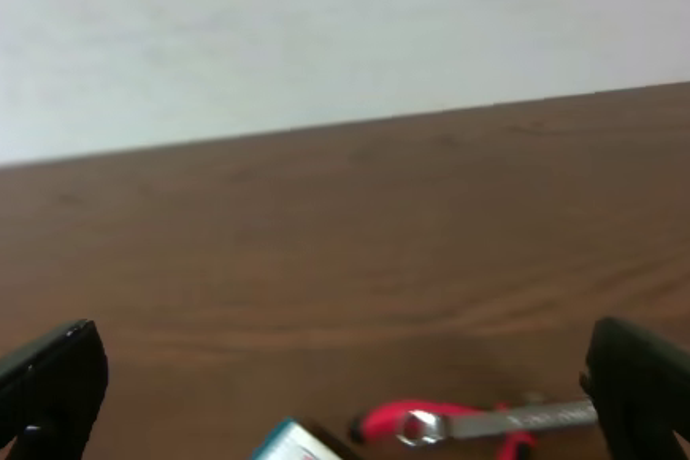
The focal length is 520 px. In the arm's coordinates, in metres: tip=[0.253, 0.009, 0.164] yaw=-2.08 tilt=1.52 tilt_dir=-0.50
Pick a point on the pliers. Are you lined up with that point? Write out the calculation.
Pliers: pixel (387, 421)
Spot straight below the gripper: below the picture
Error right in the picture: about 0.000 m
Error up in the picture: about 0.108 m
Picture right, in the arm's axes = (cos(yaw), sin(yaw)) = (cos(-2.08), sin(-2.08)) = (-0.487, -0.873)
Picture up, in the arm's axes = (-sin(yaw), cos(yaw)) = (0.873, -0.487)
Move = error right * picture right + error up * picture up = 0.000 * (-0.487, -0.873) + 0.108 * (0.873, -0.487) = (0.094, -0.053) m
Target = tip + move = (0.253, 0.009) + (0.094, -0.053) = (0.347, -0.044) m
Distance to move = sqrt(0.094^2 + (-0.053)^2) = 0.108 m
Lined up (within 0.02 m)? 0.108 >= 0.02, so no
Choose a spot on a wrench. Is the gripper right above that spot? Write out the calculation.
Wrench: pixel (508, 414)
Spot straight below the gripper: below the picture
Error right in the picture: about 0.061 m
Error up in the picture: about 0.103 m
Picture right, in the arm's axes = (cos(yaw), sin(yaw)) = (cos(-2.08), sin(-2.08)) = (-0.487, -0.873)
Picture up, in the arm's axes = (-sin(yaw), cos(yaw)) = (0.873, -0.487)
Move = error right * picture right + error up * picture up = 0.061 * (-0.487, -0.873) + 0.103 * (0.873, -0.487) = (0.060, -0.103) m
Target = tip + move = (0.253, 0.009) + (0.060, -0.103) = (0.313, -0.094) m
Distance to move = sqrt(0.060^2 + (-0.103)^2) = 0.119 m
Lined up (within 0.02 m)? 0.119 >= 0.02, so no
